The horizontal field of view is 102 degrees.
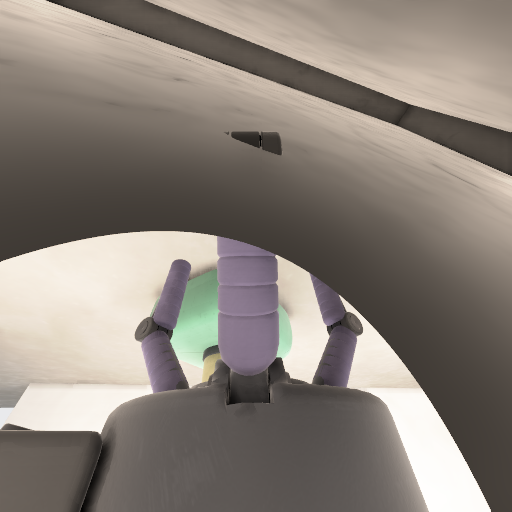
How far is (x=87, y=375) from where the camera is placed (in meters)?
1.461

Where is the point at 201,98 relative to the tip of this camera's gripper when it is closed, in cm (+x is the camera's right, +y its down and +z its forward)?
(-1.3, -3.6, -6.6)

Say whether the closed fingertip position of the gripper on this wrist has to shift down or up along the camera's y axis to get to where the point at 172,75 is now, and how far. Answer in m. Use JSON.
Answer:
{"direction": "up", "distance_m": 0.059}

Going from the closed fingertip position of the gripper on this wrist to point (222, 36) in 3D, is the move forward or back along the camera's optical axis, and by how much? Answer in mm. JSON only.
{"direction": "forward", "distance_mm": 131}

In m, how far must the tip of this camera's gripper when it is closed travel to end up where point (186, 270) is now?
0.052

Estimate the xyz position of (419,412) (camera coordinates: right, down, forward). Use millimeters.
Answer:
(1678, 1606, 2100)

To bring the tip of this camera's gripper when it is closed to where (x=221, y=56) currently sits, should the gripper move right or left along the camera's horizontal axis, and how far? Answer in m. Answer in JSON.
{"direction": "left", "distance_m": 0.042}

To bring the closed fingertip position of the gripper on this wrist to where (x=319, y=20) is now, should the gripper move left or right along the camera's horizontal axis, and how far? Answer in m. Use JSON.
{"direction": "right", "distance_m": 0.028}

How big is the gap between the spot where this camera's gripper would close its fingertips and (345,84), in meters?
0.324

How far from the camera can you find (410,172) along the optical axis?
70 millimetres

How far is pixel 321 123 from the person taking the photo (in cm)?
10.1

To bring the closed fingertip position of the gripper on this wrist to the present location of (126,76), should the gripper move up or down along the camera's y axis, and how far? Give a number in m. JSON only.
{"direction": "up", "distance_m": 0.037}

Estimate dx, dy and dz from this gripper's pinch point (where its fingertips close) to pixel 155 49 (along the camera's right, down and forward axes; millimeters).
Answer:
(-71, -140, 21)

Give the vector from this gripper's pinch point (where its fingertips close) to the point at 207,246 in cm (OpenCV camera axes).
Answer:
(-15.6, -1.7, 54.6)

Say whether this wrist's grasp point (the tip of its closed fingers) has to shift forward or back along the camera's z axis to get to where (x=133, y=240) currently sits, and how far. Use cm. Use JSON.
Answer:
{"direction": "forward", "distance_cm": 51.3}

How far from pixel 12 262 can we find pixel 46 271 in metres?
0.090

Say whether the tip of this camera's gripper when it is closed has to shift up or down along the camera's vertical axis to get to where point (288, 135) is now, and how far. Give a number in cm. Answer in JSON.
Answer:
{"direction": "up", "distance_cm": 2.1}

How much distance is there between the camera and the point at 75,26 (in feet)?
0.393

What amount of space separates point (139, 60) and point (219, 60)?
260 mm

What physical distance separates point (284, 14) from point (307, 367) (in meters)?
1.834
